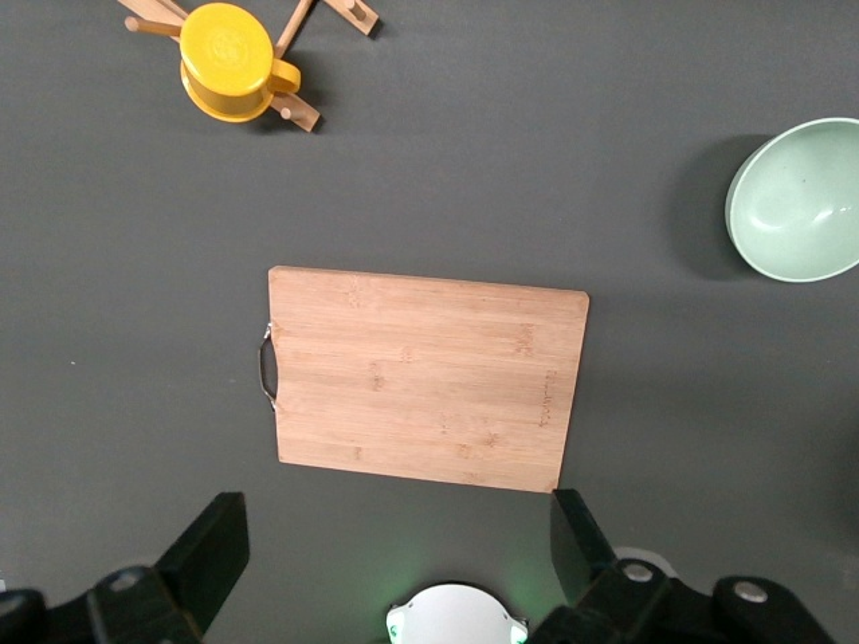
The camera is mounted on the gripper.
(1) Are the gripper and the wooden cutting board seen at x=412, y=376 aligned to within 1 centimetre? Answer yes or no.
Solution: No
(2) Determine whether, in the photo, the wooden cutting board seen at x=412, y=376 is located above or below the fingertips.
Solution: Above
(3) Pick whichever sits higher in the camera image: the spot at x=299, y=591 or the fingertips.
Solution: The fingertips
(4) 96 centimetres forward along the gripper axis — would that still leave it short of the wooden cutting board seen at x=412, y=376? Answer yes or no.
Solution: No
